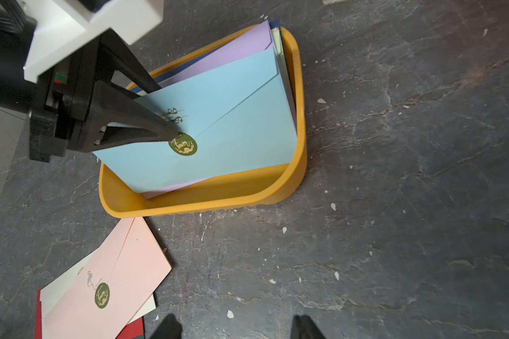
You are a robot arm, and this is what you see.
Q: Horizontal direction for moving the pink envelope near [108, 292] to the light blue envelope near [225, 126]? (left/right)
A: Right.
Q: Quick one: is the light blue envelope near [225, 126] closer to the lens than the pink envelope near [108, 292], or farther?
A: Closer.
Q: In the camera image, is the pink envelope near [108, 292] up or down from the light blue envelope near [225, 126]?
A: Down.
